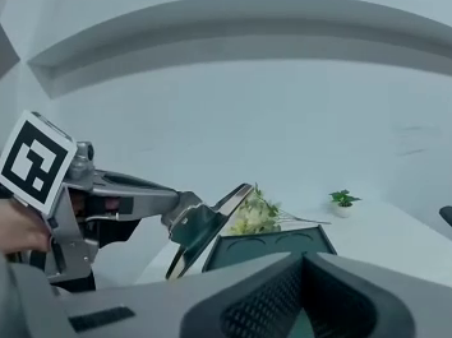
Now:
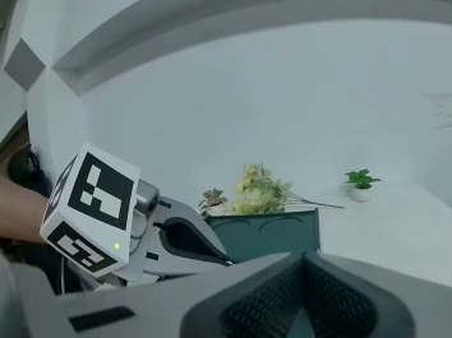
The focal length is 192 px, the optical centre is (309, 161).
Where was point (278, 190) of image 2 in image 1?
[274, 210]
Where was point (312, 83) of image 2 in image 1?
[302, 114]
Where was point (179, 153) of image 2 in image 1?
[166, 171]
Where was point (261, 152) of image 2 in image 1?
[252, 173]
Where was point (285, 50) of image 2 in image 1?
[280, 81]
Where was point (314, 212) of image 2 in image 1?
[318, 228]
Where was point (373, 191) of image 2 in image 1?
[353, 209]
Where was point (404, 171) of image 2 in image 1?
[375, 190]
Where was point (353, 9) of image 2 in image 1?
[341, 51]
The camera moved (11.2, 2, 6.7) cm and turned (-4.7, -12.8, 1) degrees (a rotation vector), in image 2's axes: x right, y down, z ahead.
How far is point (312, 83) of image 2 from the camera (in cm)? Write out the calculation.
Same point in image 1: (302, 114)
Lens distortion: small
Corrected for the turn = (302, 114) rotated by (4.7, 12.8, -1) degrees = (345, 96)
Shift in x = 345 − 312 = 33 px
Pixels from centre = 345 − 309 = 36 px
Depth = (focal length × move right − pixels from centre × move ahead) ÷ shift = (192 × 11.2 − 36 × 6.7) ÷ 33 = (2150.4 − 241.2) ÷ 33 = 1909.2 ÷ 33 = 57.9 cm
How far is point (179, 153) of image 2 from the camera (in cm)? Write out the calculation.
Same point in image 1: (166, 171)
Lens distortion: too large to triangulate
Depth ≈ 63.5 cm
